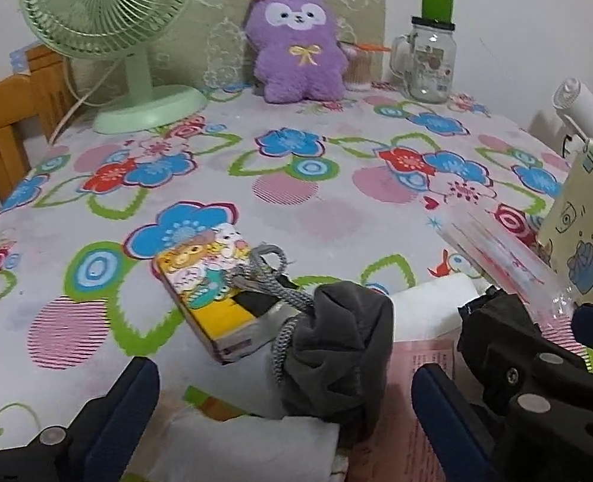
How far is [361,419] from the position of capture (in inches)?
4.60

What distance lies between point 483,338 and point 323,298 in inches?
2.37

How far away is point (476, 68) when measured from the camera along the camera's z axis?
662 millimetres

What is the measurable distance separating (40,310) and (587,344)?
12.10 inches

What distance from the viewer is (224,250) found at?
20.2 centimetres

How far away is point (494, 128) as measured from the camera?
472 millimetres

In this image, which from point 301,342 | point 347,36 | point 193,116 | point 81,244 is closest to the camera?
point 301,342

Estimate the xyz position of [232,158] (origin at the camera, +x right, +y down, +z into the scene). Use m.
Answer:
(-0.063, -0.082, 0.354)

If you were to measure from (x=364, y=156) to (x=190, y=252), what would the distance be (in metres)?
0.22

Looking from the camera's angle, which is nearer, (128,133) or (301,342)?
(301,342)

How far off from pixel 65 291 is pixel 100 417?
0.557 ft

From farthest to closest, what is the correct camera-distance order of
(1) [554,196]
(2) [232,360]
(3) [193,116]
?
(3) [193,116] > (1) [554,196] > (2) [232,360]

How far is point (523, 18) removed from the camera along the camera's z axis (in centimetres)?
59.2

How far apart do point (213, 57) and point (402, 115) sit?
33.5 centimetres

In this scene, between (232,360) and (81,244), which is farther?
(81,244)

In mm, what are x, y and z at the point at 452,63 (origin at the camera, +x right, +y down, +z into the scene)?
(252, -289, 504)

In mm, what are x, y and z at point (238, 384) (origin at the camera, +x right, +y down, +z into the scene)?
(-27, 67, 162)

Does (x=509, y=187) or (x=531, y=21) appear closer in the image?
(x=509, y=187)

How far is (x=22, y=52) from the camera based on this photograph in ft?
1.48

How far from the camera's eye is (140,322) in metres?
0.19

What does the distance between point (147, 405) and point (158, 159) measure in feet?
1.03

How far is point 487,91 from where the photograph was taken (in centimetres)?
69.8

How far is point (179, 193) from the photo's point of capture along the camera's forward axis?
301 mm
